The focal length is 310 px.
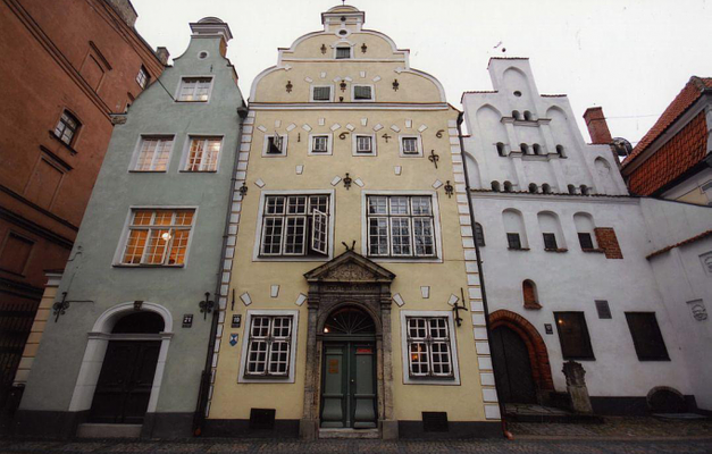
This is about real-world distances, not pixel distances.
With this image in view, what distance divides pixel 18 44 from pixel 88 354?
15.6 m

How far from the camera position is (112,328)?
1017cm

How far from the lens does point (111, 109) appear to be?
784 inches

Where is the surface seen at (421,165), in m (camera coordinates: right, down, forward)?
(2.48, -2.33, 11.81)

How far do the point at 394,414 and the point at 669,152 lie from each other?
1750 cm

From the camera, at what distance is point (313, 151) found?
1212 cm

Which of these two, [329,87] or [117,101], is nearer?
[329,87]

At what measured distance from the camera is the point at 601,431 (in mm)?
9320

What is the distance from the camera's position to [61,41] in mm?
16891

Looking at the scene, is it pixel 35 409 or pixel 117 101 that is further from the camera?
pixel 117 101

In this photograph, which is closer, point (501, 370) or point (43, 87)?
point (501, 370)

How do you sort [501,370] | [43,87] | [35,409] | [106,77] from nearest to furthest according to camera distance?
[35,409]
[501,370]
[43,87]
[106,77]

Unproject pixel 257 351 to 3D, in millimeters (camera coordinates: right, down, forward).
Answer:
(-2989, 3762, 9484)

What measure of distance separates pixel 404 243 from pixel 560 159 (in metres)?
10.9

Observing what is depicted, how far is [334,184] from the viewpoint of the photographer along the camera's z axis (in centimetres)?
1146

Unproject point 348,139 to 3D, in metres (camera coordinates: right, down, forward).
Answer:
(-0.31, -3.44, 12.27)

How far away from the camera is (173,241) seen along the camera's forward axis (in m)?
10.9

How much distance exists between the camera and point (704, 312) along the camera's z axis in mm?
11688

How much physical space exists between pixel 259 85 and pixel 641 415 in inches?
779

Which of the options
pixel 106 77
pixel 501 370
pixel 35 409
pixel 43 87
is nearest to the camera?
pixel 35 409

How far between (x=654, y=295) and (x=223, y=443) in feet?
56.1

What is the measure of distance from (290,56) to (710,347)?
20.3 meters

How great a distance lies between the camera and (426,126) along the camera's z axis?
12547mm
